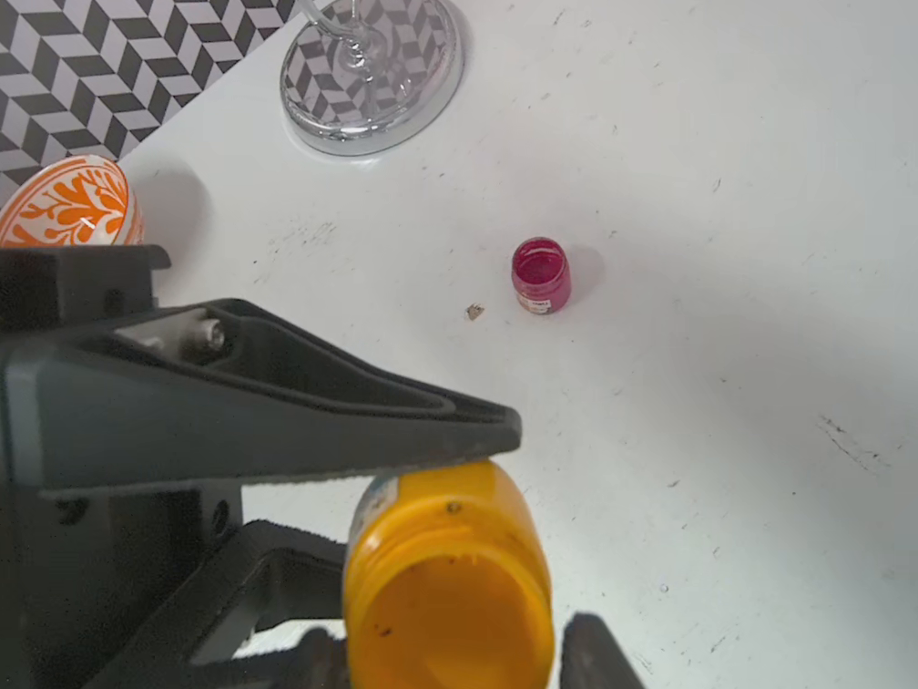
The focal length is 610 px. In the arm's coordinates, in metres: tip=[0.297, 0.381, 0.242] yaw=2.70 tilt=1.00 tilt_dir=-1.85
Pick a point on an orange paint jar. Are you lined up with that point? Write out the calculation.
Orange paint jar: pixel (443, 506)
Where the gripper would land if it went straight down: (447, 658)
Error right in the image ~ 0.003 m
Error up in the image ~ 0.018 m
Image right, in the arm's axes = (cos(yaw), sin(yaw)) = (cos(2.70), sin(2.70)) = (-0.904, 0.427)
Image up, in the arm's axes = (-sin(yaw), cos(yaw)) = (-0.427, -0.904)
Move = error right * image right + error up * image up = 0.003 * (-0.904, 0.427) + 0.018 * (-0.427, -0.904) = (-0.010, -0.015) m
Goal = tip + move = (0.297, 0.381) + (-0.010, -0.015) = (0.287, 0.366) m
Distance to move = sqrt((-0.010)**2 + (-0.015)**2) = 0.018 m
Lined up (within 0.02 m)? 0.018 < 0.02, so yes
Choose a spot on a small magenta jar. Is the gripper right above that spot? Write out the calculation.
Small magenta jar: pixel (540, 276)
Where the gripper would land if it went straight down: (447, 658)
Error right in the image ~ 0.018 m
Error up in the image ~ 0.188 m
Image right, in the arm's axes = (cos(yaw), sin(yaw)) = (cos(2.70), sin(2.70)) = (-0.904, 0.427)
Image up, in the arm's axes = (-sin(yaw), cos(yaw)) = (-0.427, -0.904)
Move = error right * image right + error up * image up = 0.018 * (-0.904, 0.427) + 0.188 * (-0.427, -0.904) = (-0.097, -0.162) m
Goal = tip + move = (0.297, 0.381) + (-0.097, -0.162) = (0.200, 0.219) m
Distance to move = sqrt((-0.097)**2 + (-0.162)**2) = 0.189 m
Lined up (within 0.02 m)? 0.189 >= 0.02, so no
